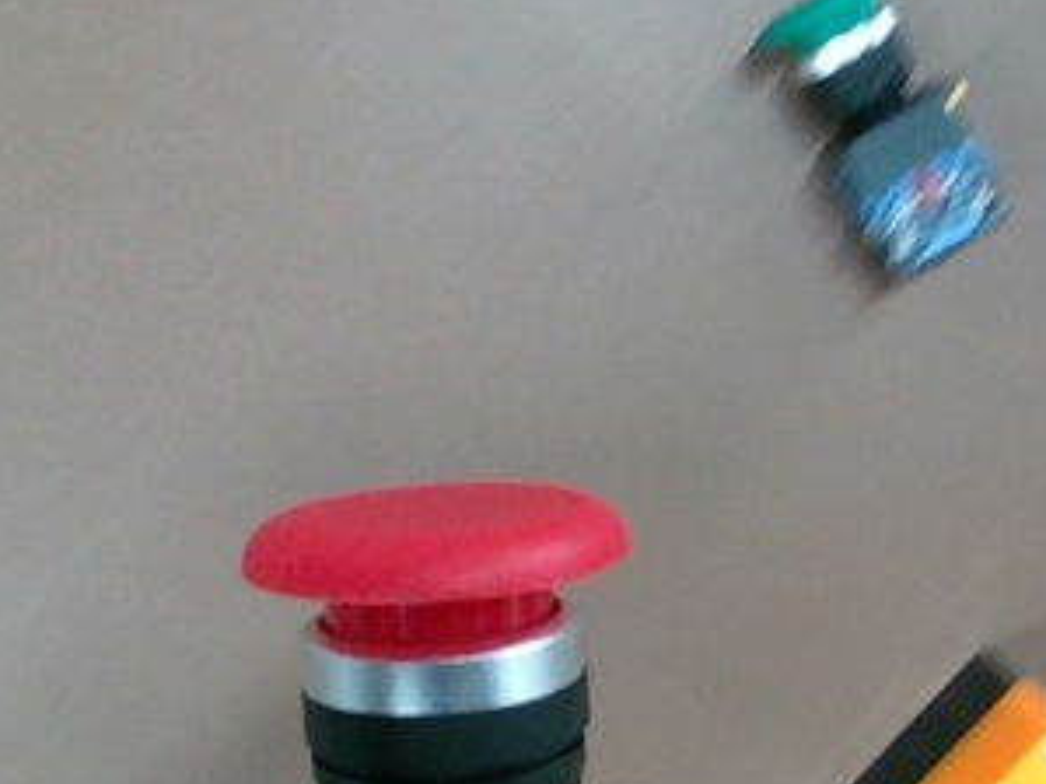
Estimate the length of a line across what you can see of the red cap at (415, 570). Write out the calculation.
Actual span ≈ 3.6 cm
Edge pixels: (243, 570), (603, 570)
Span in the image = 603 − 243 = 360 px
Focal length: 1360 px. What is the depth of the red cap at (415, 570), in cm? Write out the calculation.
Distance from the camera = focal length × actual span / span in the image = 1360 × 3.6 / 360 = 13.6 cm
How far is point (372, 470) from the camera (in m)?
0.403
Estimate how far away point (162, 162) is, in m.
0.384
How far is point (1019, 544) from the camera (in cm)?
41.2
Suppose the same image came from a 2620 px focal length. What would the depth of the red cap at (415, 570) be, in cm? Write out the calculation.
Distance from the camera = focal length × actual span / span in the image = 2620 × 3.6 / 360 = 26.2 cm
